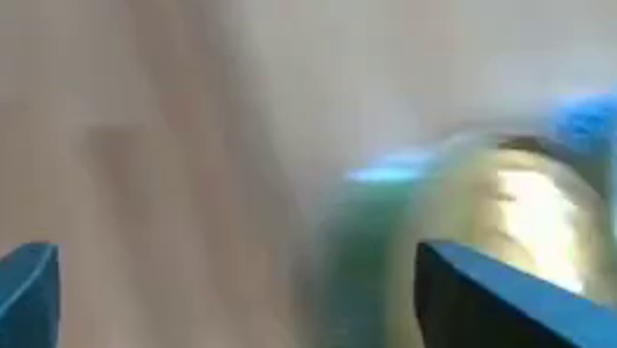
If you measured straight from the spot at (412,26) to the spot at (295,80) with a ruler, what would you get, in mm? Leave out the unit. 96
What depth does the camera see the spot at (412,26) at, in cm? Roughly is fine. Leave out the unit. 45
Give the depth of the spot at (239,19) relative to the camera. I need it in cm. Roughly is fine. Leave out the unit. 37
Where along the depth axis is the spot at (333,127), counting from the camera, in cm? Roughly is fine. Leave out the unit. 40
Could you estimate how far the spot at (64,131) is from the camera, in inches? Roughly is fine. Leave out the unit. 12
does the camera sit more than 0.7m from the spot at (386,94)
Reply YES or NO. NO.
